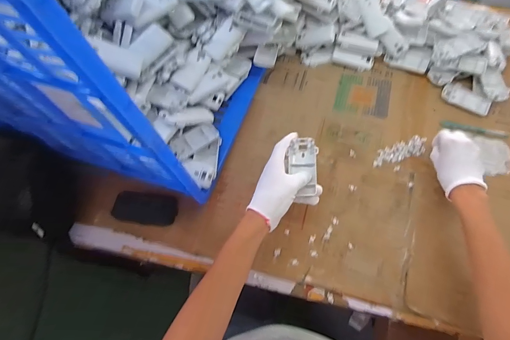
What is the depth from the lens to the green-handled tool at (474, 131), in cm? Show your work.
Opposite edges: (439, 124), (507, 137)
True size parallel to the image plane ≈ 13.8 cm
Size in the image = √((507 − 439)² + (137 − 124)²) = 69 px
Focal length ≈ 310 px
Depth = focal length × true size / size in the image = 310 × 13.8 / 69 = 62.0 cm
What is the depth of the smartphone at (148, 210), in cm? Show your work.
Opposite edges: (112, 205), (178, 210)
True size parallel to the image plane ≈ 12.1 cm
Size in the image = √((178 − 112)² + (210 − 205)²) = 66 px
Depth = focal length × true size / size in the image = 310 × 12.1 / 66 = 56.8 cm
